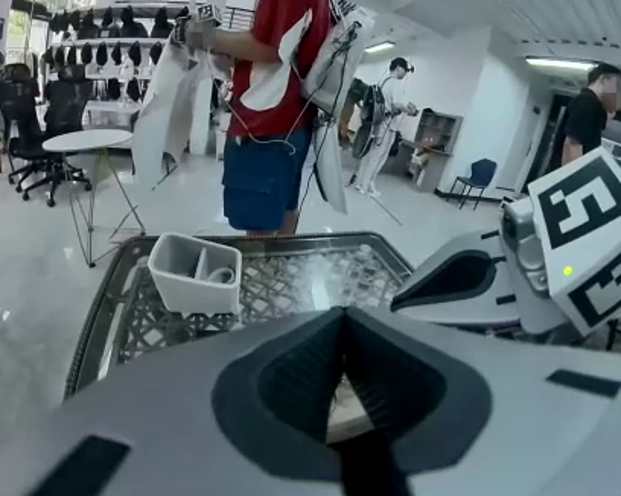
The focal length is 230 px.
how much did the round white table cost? can't tell from the photo
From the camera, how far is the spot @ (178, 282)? Roughly 288 mm.
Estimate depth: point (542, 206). Roughly 101 mm.
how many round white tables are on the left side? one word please one
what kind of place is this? a bright indoor workspace or lab
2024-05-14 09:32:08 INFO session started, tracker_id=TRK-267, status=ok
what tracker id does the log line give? the log line gives the tracker id as TRK-267.
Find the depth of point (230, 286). Roughly 318 mm.
